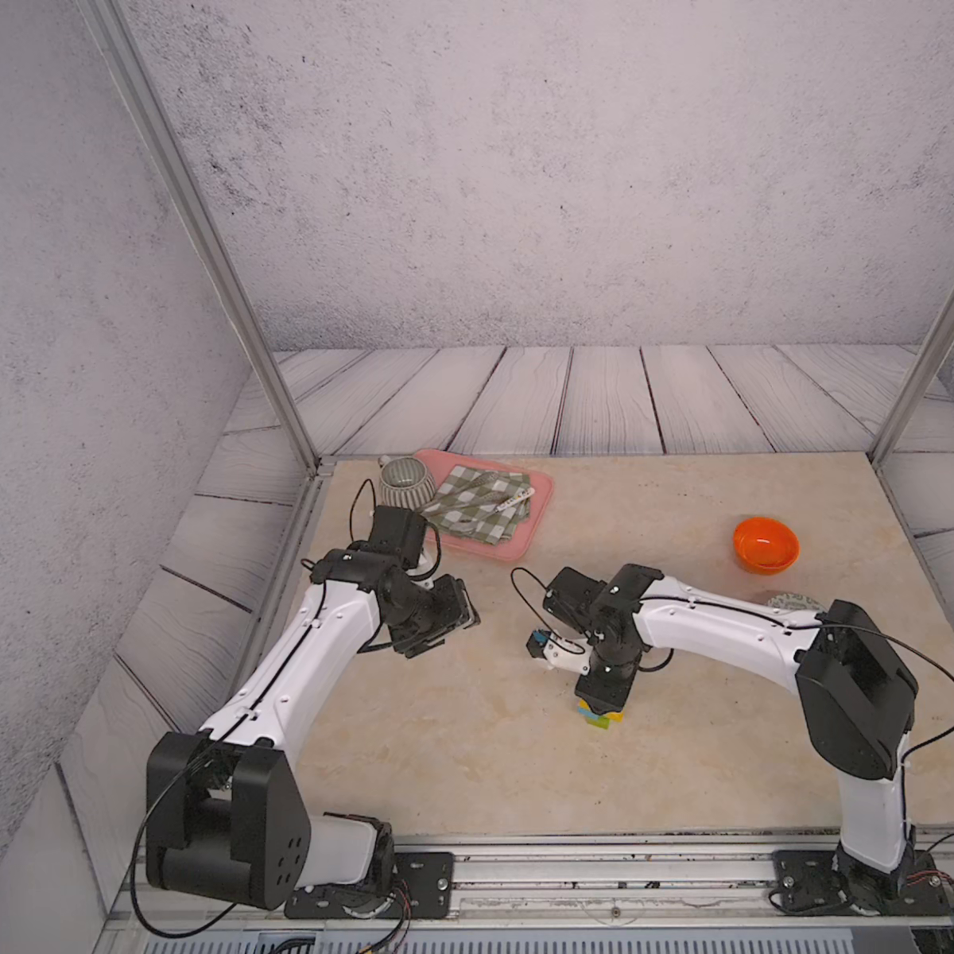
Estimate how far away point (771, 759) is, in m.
0.849
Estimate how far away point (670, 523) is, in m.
1.138
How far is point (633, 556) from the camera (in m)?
1.081
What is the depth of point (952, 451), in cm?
104.7
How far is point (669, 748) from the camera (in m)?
0.861
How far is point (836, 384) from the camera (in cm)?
114.4
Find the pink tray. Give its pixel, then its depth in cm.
(440, 463), 125.8 cm
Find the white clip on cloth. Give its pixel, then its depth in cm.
(522, 493), 114.6 cm
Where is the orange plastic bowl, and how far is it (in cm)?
(768, 545), 105.7 cm
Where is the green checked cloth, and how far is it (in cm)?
(475, 503), 114.9 cm
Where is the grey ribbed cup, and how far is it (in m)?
(405, 480), 1.180 m
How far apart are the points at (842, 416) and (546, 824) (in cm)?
92.9
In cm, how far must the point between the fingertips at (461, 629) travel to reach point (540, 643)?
12.1
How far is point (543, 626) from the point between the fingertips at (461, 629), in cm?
12.7
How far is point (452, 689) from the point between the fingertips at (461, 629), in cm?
14.1
